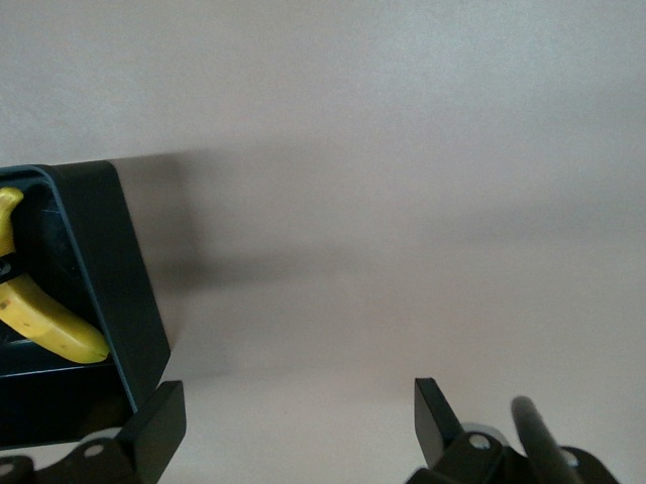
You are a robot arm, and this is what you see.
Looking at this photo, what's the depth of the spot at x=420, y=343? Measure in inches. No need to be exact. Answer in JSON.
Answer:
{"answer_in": 17}
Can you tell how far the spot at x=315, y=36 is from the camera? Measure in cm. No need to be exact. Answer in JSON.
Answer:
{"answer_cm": 33}
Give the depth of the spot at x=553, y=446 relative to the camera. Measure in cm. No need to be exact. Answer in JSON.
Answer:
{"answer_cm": 10}
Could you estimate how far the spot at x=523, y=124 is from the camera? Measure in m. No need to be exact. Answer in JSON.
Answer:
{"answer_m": 0.35}
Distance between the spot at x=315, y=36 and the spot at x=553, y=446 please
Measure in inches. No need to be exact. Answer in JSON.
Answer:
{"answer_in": 13}
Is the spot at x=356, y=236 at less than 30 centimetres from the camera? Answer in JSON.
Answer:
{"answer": false}
